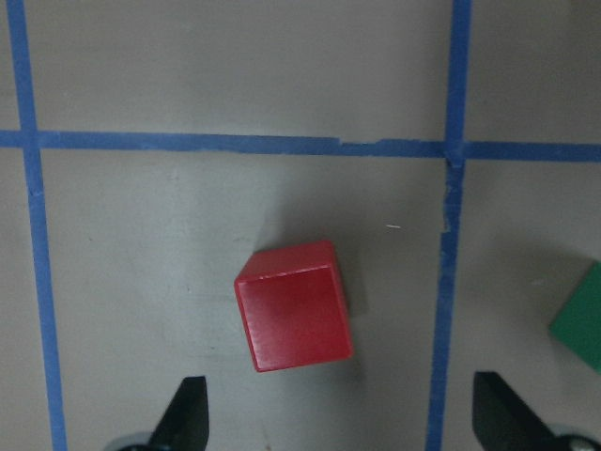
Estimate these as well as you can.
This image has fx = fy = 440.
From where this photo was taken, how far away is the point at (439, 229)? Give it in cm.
24.2cm
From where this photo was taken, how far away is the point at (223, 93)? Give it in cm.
23.3cm
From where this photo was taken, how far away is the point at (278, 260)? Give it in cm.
22.2cm
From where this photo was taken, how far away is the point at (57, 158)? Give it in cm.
24.4cm
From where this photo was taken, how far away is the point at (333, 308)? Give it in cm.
20.1cm
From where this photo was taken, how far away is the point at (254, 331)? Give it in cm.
20.5cm
